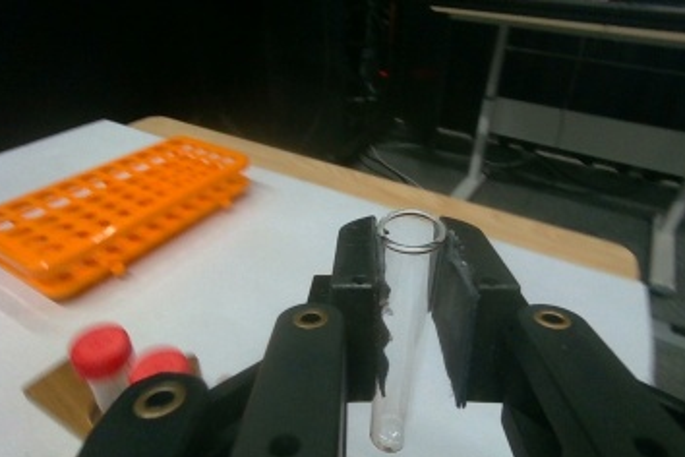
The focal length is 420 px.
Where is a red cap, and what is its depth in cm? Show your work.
Pixel: (101, 345)
Opposite edges: (90, 329), (112, 373)
Size in pixels = √((112 − 90)² + (373 − 329)²) = 49 px
True size ≈ 2.0 cm
Depth = focal length × true size / size in pixels = 420 × 2.0 / 49 = 17.1 cm
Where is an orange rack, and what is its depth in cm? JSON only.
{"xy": [64, 235], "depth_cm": 35.8}
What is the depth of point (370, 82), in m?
2.10
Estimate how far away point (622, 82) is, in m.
1.67
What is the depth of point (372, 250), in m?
0.09
